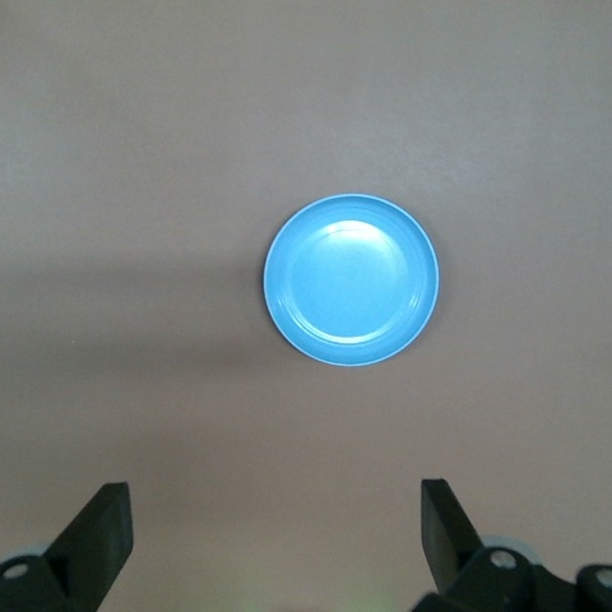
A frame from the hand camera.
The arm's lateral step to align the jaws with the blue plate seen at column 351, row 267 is 2.4 inches to the right.
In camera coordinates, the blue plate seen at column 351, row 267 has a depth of 22.5 inches.
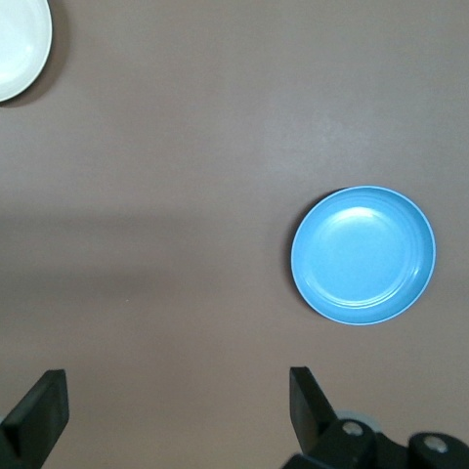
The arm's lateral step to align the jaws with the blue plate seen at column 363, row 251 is 9.5 inches to the right.
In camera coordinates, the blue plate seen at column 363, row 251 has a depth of 21.1 inches.
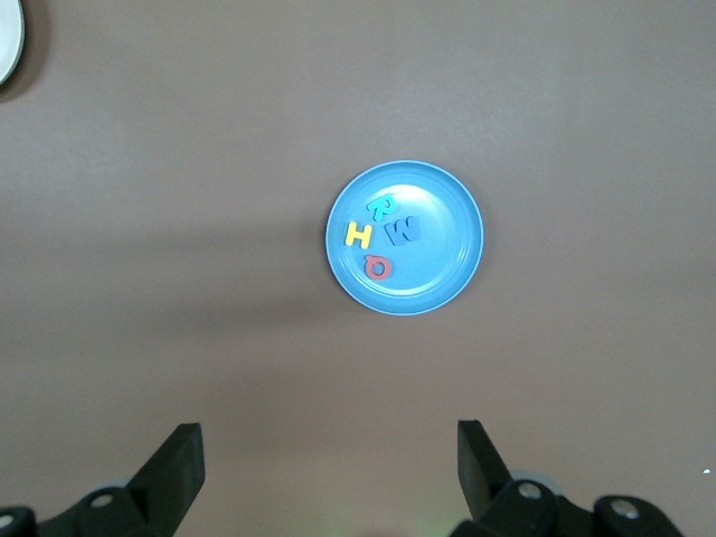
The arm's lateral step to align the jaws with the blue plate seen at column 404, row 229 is 2.8 inches to the right.
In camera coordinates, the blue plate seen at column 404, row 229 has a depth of 21.9 inches.
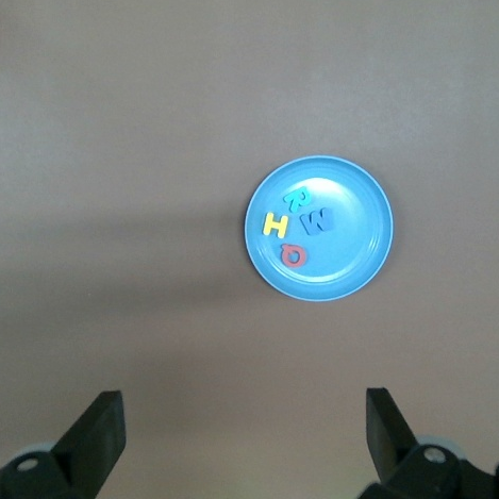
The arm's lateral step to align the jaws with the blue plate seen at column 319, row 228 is 3.1 inches to the right.
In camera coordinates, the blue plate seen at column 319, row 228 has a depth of 22.2 inches.
